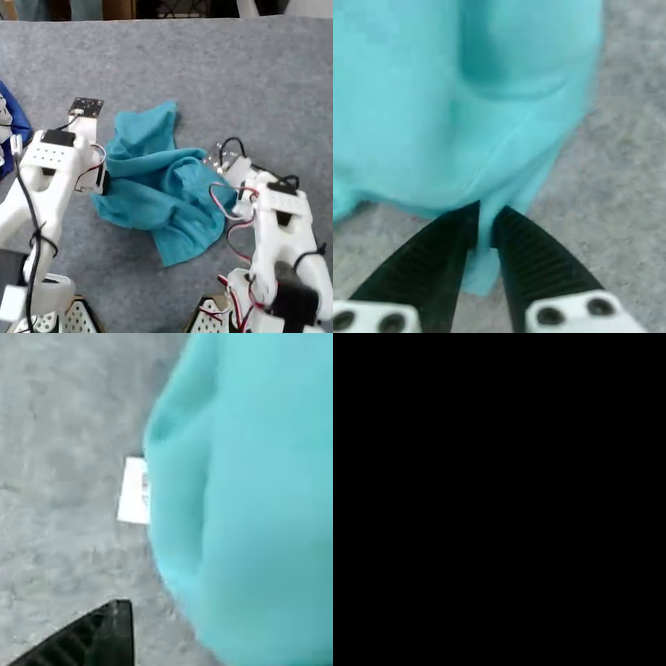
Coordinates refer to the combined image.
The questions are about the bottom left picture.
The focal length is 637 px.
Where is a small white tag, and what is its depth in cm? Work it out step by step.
Location: (135, 490)
Edge pixels: (133, 457), (133, 523)
Span in pixels = 523 - 457 = 66 px
Physical span ≈ 1.6 cm
Depth = focal length · physical span / span in pixels = 637 · 1.6 / 66 = 15.4 cm
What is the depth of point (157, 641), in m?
0.164
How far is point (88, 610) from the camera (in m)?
0.160
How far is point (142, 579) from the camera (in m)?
0.157
